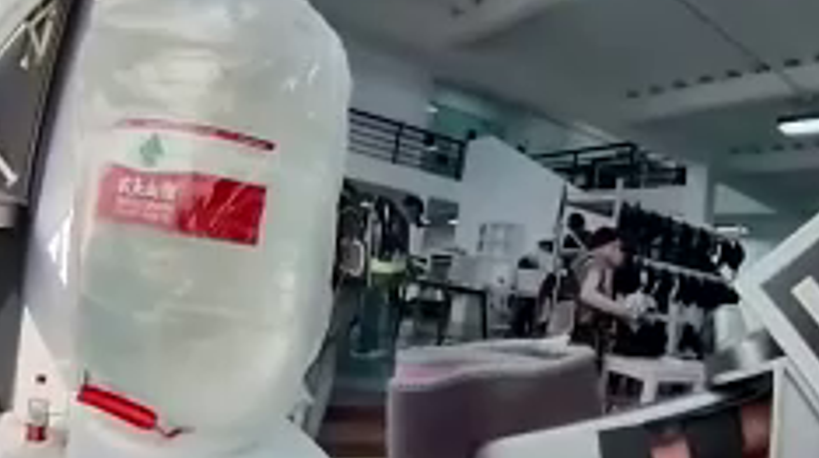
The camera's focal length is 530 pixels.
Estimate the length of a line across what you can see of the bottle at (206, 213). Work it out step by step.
Real size ~ 25.1 cm
Edge pixels: (78, 213), (334, 213)
Size in pixels = 334 - 78 = 256 px
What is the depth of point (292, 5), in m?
0.491
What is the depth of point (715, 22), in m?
2.813
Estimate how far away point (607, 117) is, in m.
4.168
